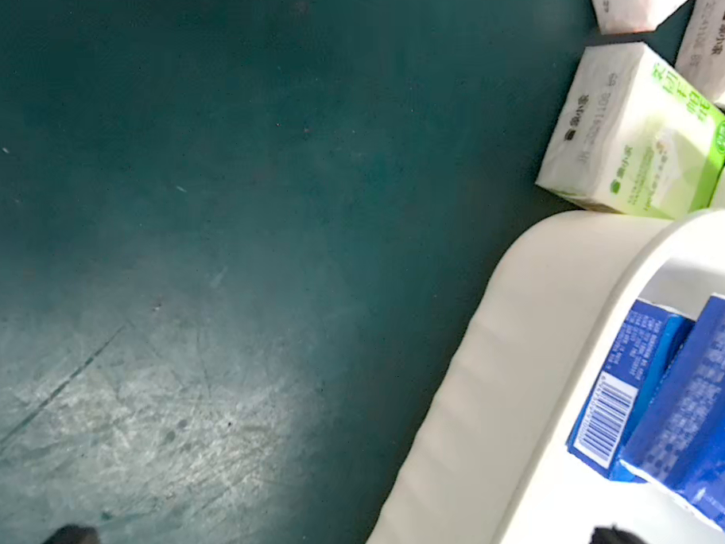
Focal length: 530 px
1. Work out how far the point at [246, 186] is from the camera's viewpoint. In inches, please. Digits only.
6.2
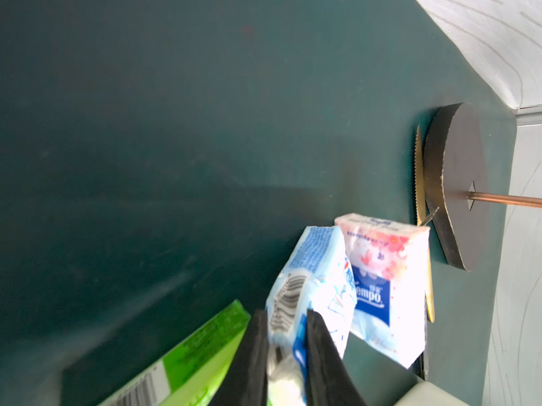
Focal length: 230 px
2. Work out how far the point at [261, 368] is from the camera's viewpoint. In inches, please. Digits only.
2.7
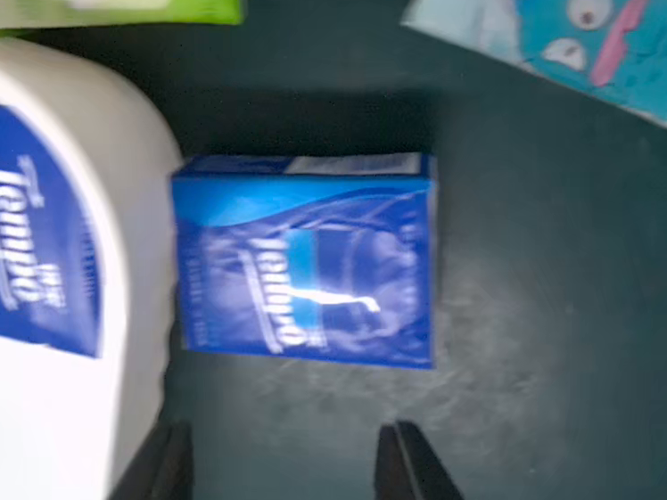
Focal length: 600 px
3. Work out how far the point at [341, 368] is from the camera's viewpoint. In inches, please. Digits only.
8.4
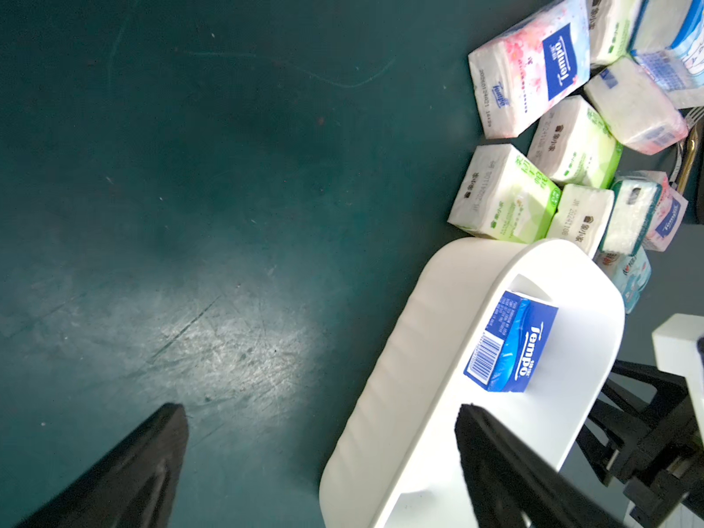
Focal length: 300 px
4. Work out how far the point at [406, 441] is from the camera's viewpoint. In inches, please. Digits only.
6.7
